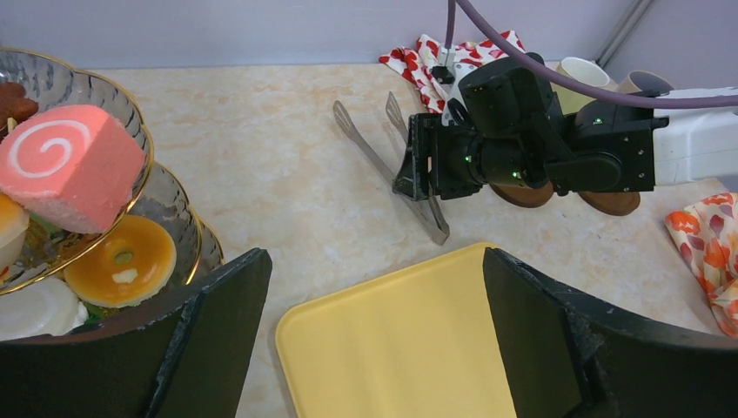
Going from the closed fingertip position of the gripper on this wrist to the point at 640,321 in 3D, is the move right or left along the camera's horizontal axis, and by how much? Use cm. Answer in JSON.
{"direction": "right", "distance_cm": 5.6}

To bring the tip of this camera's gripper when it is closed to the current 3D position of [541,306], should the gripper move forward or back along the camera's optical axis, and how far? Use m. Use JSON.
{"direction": "back", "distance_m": 0.050}

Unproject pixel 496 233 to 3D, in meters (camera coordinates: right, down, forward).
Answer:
(0.169, 0.034, 0.523)

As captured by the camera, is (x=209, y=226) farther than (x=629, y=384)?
Yes

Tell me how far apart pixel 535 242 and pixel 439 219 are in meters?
0.143

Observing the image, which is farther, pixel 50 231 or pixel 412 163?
pixel 412 163

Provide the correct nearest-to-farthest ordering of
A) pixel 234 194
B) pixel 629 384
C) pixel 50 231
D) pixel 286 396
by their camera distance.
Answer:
pixel 629 384, pixel 50 231, pixel 286 396, pixel 234 194

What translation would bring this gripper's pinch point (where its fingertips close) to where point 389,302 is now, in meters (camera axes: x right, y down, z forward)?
(0.016, 0.088, 0.282)

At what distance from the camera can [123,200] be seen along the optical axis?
0.651 feet

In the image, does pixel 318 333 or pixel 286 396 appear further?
pixel 318 333

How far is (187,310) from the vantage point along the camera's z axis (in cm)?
8.5

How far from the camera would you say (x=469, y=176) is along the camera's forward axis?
1.314 feet

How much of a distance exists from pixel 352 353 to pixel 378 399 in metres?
0.050

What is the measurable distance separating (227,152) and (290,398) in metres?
0.337

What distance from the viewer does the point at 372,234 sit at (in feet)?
1.602

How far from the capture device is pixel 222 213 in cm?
46.8

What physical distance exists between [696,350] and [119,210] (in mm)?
233

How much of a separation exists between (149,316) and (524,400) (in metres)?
0.103

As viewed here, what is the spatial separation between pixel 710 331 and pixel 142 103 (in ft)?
2.803

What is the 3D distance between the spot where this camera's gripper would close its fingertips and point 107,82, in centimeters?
20.9

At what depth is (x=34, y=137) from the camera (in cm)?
18.0

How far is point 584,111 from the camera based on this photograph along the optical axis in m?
0.323

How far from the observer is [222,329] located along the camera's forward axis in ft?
0.334

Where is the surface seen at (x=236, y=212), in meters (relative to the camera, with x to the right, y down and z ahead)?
(-0.175, 0.004, 0.473)

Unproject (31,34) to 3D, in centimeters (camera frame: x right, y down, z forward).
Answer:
(-50.8, -25.9, 55.2)

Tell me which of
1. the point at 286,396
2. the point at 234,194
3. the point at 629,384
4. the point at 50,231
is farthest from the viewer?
the point at 234,194

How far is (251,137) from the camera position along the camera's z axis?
21.90 inches
